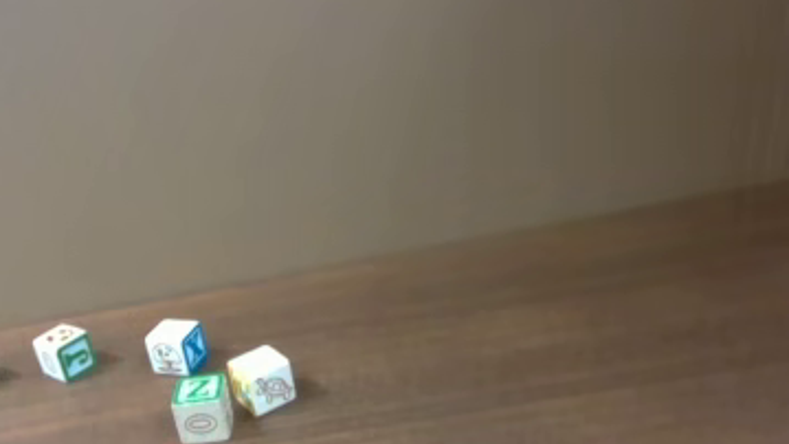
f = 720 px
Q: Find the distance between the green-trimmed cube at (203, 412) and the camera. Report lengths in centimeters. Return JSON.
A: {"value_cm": 42.8}
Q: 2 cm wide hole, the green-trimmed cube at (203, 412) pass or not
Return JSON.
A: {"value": false}
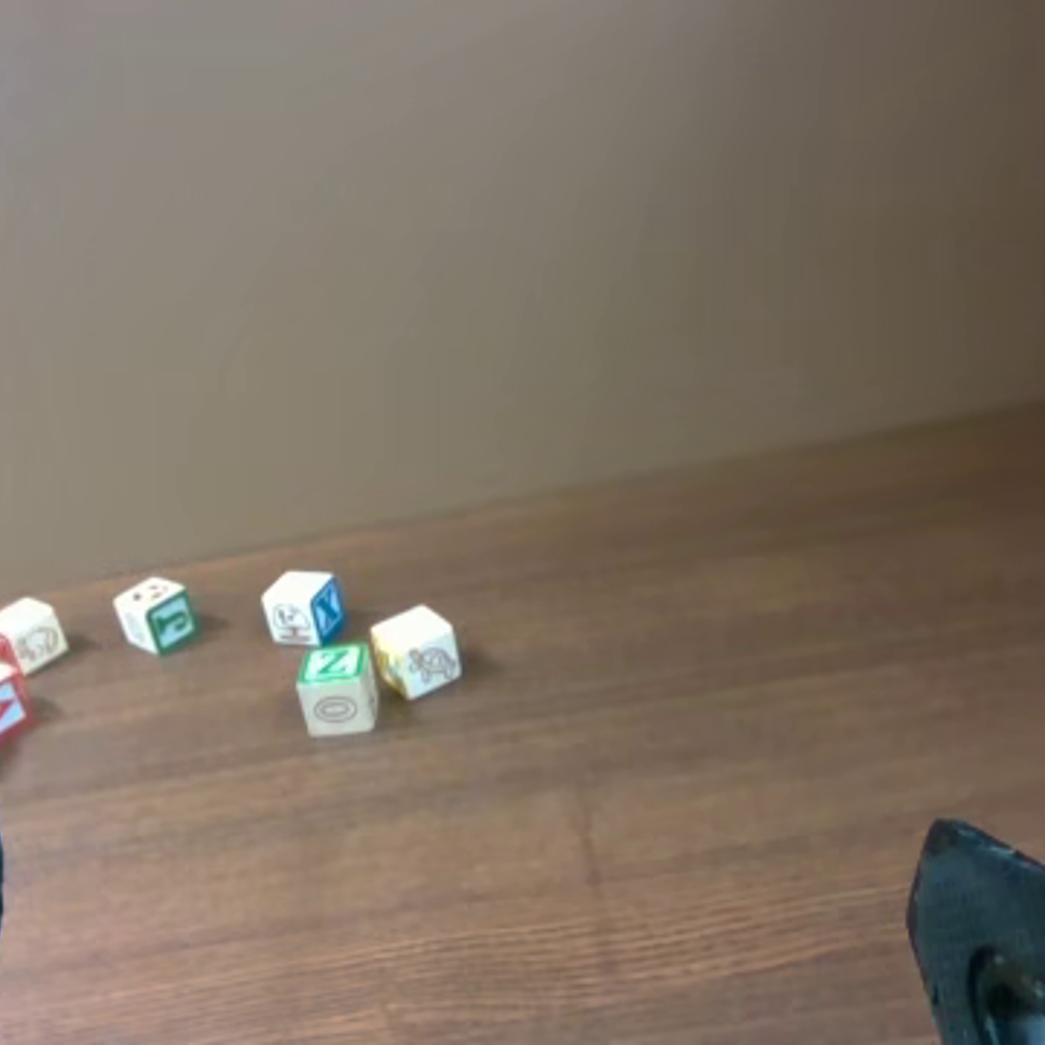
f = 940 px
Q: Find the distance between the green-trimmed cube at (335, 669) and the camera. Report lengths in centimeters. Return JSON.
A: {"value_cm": 43.2}
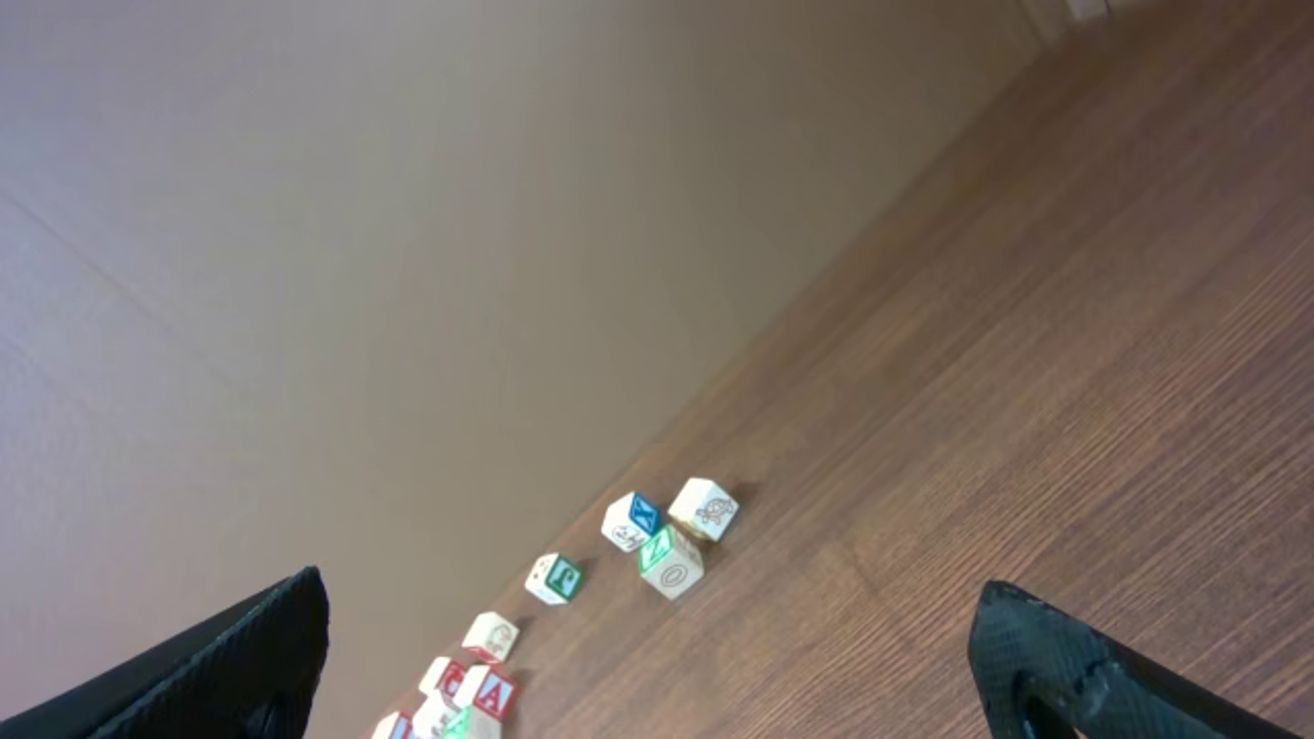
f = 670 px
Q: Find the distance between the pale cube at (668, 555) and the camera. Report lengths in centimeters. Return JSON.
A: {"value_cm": 42.9}
